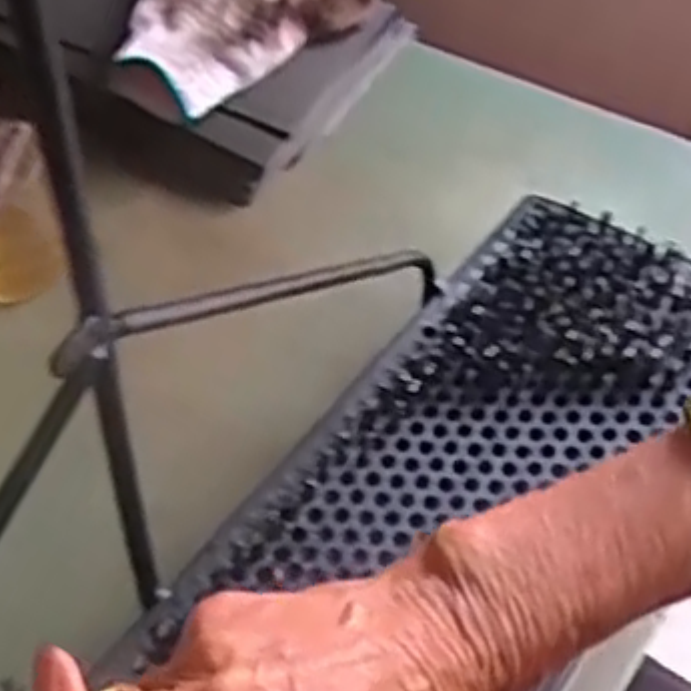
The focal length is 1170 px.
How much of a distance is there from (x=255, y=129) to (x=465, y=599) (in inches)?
17.31

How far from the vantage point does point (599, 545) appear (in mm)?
345

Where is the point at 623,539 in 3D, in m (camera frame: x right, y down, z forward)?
(0.080, 0.056, 0.345)

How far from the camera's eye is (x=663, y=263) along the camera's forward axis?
22.38 inches

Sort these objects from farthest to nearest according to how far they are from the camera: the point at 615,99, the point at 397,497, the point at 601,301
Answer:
the point at 615,99 > the point at 601,301 > the point at 397,497

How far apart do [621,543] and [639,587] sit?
1.4cm

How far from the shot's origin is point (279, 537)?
1.575ft

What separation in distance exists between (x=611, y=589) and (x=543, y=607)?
2.0 cm

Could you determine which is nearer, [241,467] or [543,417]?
[543,417]

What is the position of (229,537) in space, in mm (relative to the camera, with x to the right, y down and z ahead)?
(-48, 79, 476)

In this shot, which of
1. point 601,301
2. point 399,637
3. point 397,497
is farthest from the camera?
point 601,301

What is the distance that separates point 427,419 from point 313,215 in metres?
0.26

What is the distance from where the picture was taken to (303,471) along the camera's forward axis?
49.8cm

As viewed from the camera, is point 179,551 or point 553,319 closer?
point 553,319

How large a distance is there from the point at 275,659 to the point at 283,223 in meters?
0.44

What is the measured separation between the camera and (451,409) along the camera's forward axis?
0.53 metres

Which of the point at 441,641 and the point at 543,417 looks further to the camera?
the point at 543,417

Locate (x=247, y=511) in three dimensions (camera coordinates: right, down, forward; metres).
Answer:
(-0.041, 0.069, 0.484)

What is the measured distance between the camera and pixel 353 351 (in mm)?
656

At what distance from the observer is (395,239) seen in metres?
0.76

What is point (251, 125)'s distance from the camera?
728 millimetres

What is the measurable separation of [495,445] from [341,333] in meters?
0.16

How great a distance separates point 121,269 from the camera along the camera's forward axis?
661 mm
